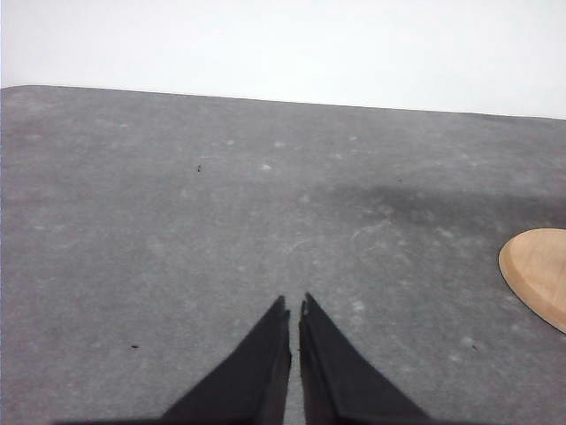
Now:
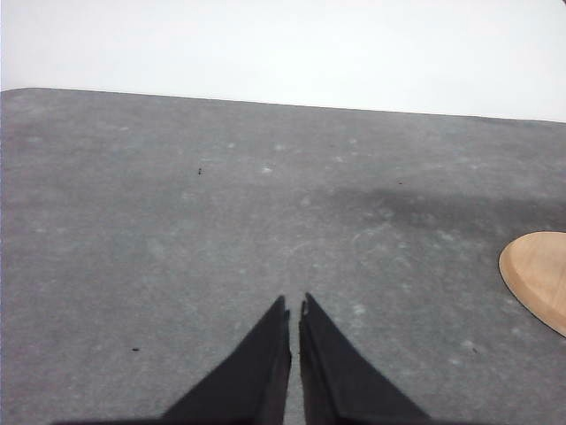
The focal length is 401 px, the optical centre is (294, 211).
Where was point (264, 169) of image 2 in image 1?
[264, 166]
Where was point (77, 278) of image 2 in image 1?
[76, 275]
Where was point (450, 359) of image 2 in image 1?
[450, 356]
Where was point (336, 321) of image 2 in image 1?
[336, 319]
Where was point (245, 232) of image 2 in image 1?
[244, 229]
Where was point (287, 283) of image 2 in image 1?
[287, 280]
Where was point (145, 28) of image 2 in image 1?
[144, 25]
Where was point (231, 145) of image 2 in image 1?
[230, 143]
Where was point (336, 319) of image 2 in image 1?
[336, 316]
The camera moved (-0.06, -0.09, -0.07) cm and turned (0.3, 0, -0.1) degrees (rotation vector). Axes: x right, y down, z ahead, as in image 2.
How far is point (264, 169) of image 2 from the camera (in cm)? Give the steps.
Match in image 1: (264, 166)
Lens distortion: small
With the camera's turn undone = (264, 166) rotated by (-0.3, 0, 0.1) degrees = (264, 168)
Shift in y = 168 − 169 = -1 px, too small to triangulate
Depth by eye ≈ 48.7 cm
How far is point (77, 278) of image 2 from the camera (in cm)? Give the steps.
Match in image 1: (76, 275)
Lens distortion: small
With the camera's turn undone = (76, 275) rotated by (-0.3, 0, 0.1) degrees = (76, 277)
Shift in x = 76 − 77 = -1 px, too small to triangulate
Depth by eye ≈ 30.0 cm
